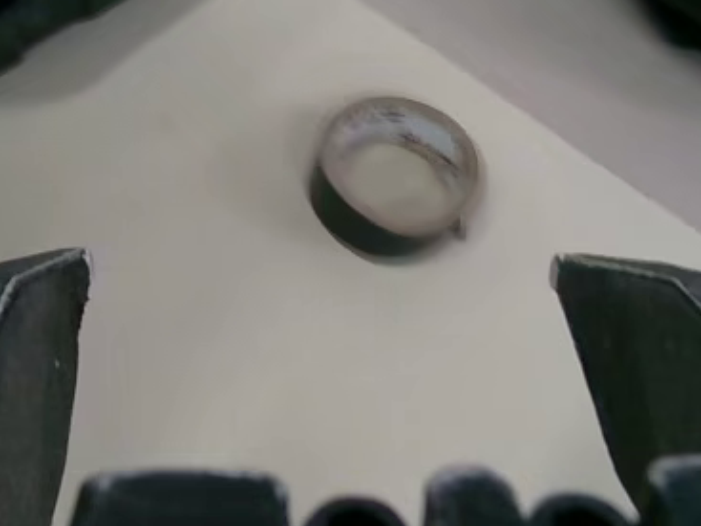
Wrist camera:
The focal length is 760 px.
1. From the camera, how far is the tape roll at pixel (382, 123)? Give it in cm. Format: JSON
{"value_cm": 24}
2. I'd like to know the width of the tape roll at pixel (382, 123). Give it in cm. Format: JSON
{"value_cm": 5}
